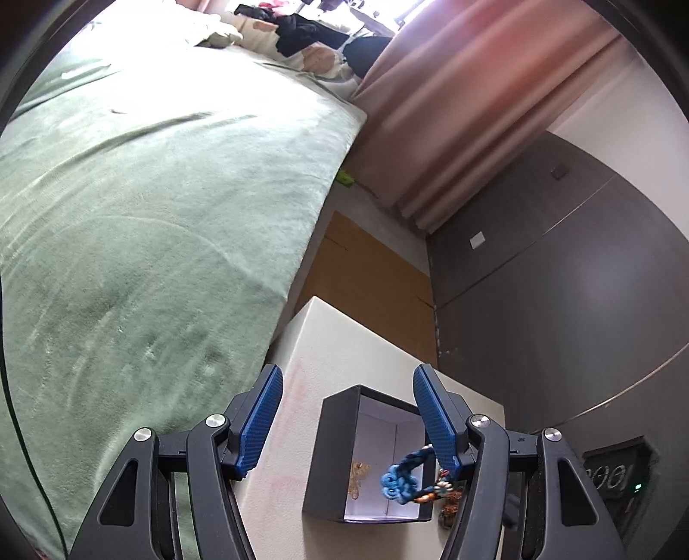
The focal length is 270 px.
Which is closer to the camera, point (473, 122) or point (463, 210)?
point (473, 122)

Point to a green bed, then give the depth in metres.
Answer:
(151, 216), 0.224 metres

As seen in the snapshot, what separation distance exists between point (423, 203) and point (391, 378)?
1.439 metres

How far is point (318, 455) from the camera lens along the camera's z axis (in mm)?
201

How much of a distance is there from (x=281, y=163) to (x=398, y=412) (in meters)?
0.444

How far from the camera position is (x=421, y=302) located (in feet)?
4.266

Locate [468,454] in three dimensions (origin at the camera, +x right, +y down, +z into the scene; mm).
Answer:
(37, 48, 65)

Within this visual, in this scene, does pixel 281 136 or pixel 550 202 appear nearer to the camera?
pixel 281 136

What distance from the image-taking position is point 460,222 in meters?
1.480

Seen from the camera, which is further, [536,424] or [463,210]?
[463,210]

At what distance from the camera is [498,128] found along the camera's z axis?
1047mm

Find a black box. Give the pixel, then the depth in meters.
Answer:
[321,457], 0.196 meters

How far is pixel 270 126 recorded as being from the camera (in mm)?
491

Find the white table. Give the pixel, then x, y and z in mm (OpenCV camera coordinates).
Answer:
[345, 345], at (-2, 53, 301)

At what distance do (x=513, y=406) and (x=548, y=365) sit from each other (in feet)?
0.589

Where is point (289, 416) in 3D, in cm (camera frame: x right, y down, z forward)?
(-5.1, 10.5, 21.8)

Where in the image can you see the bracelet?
[403,476]

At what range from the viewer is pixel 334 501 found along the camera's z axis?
0.152 meters

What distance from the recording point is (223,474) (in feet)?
0.197

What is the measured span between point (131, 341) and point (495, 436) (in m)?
0.244

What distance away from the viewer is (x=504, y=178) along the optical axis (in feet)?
4.098
